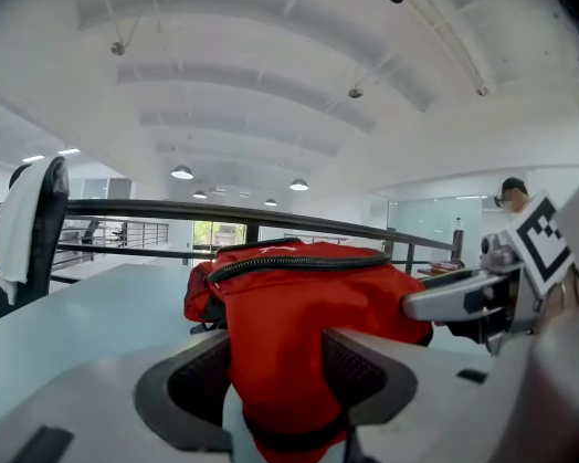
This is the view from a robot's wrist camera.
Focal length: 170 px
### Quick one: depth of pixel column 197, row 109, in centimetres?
I'd estimate 320.0 cm.

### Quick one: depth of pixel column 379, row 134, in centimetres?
I'd estimate 352.7 cm.

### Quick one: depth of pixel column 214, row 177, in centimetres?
I'd estimate 635.7 cm.

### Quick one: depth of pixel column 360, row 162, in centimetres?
I'd estimate 415.7 cm.

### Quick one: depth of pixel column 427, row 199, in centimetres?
I'd estimate 406.5 cm.

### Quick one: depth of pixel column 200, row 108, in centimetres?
I'd estimate 319.0 cm.

